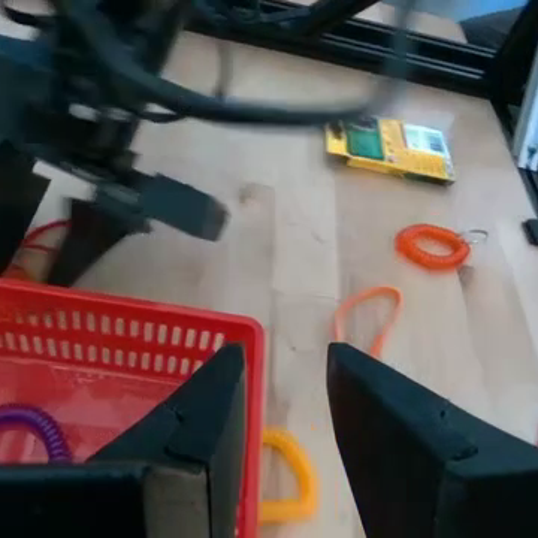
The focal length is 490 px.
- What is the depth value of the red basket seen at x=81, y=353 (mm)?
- 250 mm
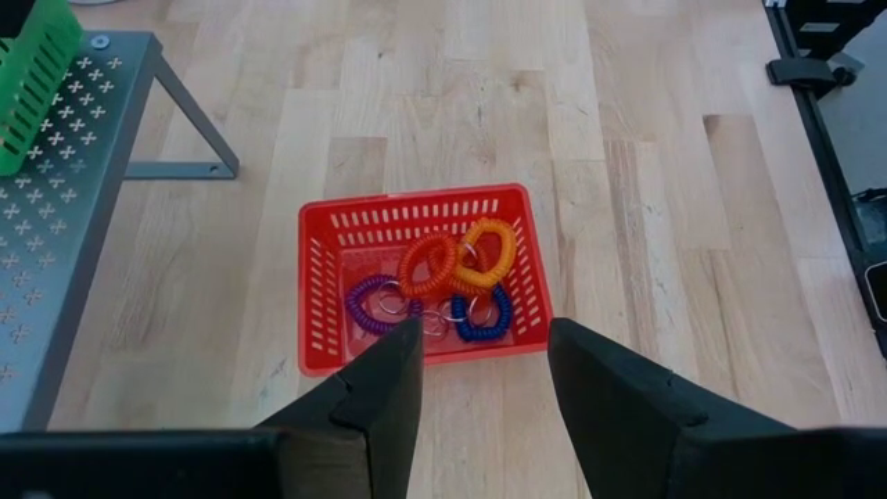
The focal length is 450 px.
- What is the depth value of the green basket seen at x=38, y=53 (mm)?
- 206 mm
